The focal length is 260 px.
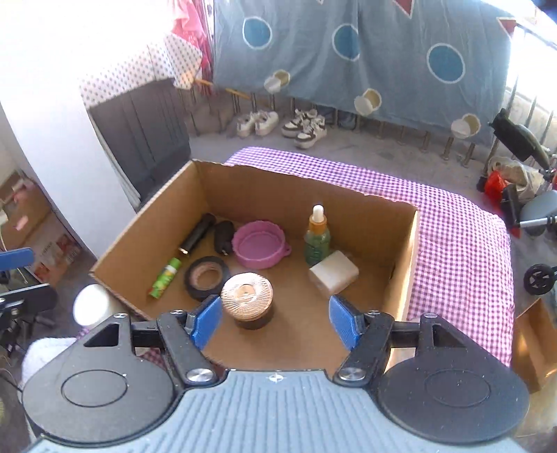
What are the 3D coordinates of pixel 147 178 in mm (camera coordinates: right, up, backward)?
(-611, 281, -1104)

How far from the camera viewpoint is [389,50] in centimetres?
92.4

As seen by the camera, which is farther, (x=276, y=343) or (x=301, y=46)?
(x=301, y=46)

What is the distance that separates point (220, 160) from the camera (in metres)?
1.31

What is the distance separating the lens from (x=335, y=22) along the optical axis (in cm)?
92.7

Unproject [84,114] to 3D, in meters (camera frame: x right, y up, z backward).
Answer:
(-0.662, 0.425, -0.638)

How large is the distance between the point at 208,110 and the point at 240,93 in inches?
10.04

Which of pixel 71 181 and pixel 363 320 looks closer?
pixel 363 320

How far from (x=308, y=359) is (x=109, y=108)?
106.2cm

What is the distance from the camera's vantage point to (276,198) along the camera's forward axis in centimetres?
31.9

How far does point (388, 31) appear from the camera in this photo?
84.9 centimetres

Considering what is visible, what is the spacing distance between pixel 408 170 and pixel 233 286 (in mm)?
1205

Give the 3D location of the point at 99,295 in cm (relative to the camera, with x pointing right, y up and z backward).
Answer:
(-17.8, -5.8, -21.3)

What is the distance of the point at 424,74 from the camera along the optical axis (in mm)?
925

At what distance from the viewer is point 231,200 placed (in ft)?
1.17

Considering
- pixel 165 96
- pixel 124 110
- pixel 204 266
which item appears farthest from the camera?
pixel 165 96

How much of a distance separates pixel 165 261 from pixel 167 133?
1003 millimetres

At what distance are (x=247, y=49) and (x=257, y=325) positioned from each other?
1530 mm

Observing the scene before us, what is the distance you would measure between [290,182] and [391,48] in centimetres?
117.8

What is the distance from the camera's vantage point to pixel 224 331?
285 mm

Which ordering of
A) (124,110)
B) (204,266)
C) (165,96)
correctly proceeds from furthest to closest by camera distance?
(165,96) > (124,110) > (204,266)

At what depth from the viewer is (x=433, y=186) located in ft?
3.54

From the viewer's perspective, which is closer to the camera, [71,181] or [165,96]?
[71,181]
